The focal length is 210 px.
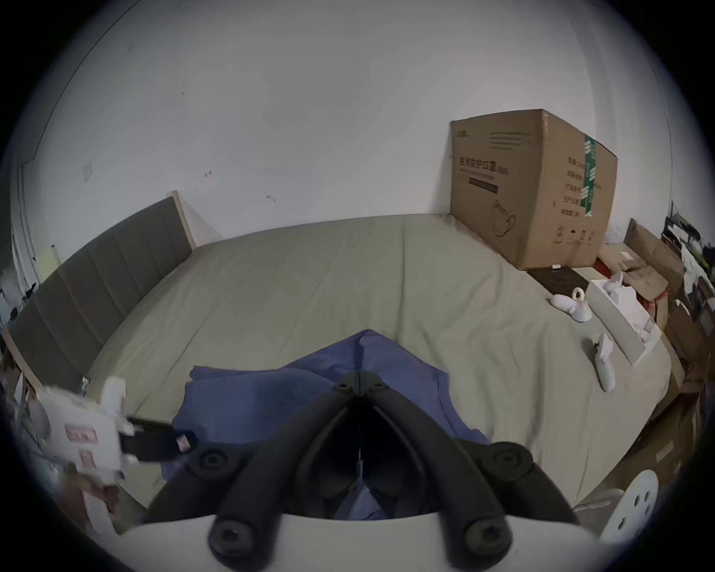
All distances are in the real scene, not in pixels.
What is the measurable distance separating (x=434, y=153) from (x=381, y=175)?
29.0cm

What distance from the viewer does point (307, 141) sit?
812 mm

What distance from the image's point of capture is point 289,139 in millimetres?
797

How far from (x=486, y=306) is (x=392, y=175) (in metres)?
0.78

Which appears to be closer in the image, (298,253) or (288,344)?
(288,344)

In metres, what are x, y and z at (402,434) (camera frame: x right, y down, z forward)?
(0.015, 0.051, 0.060)

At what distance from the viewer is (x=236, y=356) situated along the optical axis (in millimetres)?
367

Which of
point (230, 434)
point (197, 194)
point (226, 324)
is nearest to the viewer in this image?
point (230, 434)

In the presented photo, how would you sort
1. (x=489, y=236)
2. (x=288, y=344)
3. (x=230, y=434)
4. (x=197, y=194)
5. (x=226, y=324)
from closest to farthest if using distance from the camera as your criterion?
(x=230, y=434), (x=288, y=344), (x=226, y=324), (x=489, y=236), (x=197, y=194)

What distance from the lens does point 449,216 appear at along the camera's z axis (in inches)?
37.89

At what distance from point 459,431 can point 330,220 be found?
0.99m

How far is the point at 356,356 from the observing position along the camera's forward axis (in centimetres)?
33.9

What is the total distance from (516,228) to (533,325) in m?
0.34

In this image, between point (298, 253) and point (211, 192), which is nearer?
point (298, 253)

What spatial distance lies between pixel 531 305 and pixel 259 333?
64.0cm

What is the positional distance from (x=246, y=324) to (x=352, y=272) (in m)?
0.31

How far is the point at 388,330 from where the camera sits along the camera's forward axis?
39.8 cm

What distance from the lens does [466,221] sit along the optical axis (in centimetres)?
86.0

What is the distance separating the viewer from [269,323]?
0.44 m

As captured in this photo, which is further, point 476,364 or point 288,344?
point 288,344

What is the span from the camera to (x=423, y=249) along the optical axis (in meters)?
0.67

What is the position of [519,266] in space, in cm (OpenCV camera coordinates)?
(51.3, -6.5, 54.3)

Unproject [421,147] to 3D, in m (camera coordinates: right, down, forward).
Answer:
(0.309, -0.665, 0.846)
